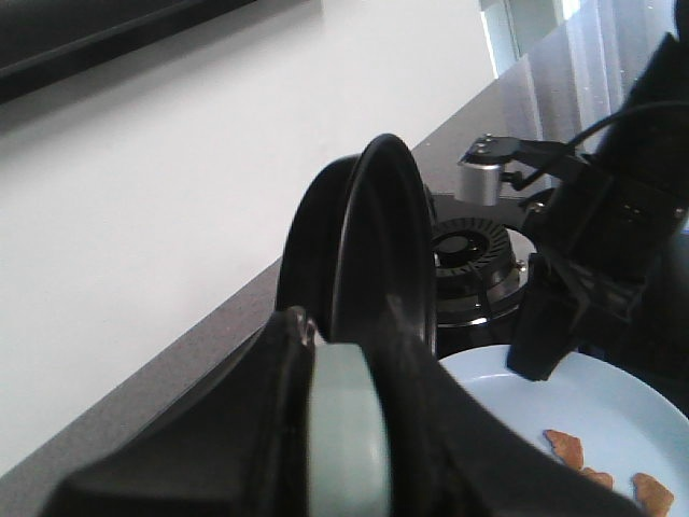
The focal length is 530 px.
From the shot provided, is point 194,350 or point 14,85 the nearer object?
point 14,85

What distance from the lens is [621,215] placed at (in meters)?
0.280

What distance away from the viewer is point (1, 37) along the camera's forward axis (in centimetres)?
41.0

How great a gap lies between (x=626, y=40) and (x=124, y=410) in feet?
3.541

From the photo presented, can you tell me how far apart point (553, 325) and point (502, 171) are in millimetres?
102

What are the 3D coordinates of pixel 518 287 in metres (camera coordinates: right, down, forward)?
(0.161, 0.049, 0.492)

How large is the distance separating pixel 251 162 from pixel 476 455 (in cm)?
62.8

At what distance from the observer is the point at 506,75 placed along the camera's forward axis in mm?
1100

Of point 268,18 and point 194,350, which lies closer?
point 194,350

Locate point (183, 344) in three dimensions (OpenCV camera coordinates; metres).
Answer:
(-0.189, 0.128, 0.619)

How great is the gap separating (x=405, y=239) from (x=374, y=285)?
33 millimetres

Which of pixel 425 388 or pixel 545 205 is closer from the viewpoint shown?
pixel 425 388

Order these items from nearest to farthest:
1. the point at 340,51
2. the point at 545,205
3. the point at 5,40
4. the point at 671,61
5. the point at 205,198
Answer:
1. the point at 671,61
2. the point at 545,205
3. the point at 5,40
4. the point at 205,198
5. the point at 340,51

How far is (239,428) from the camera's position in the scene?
0.233ft

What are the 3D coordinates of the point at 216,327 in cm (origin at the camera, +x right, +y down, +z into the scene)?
(-15.2, 11.1, 62.7)

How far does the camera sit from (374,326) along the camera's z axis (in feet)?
0.774

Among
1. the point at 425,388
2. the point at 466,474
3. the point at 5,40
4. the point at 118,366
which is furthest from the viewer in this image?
the point at 118,366

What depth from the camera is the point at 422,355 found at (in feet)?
0.315

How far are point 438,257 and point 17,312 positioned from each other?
0.409 metres

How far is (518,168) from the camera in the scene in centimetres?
29.5

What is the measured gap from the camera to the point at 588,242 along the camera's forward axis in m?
0.290

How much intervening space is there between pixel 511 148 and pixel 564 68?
0.845m

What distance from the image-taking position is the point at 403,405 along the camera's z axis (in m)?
0.086
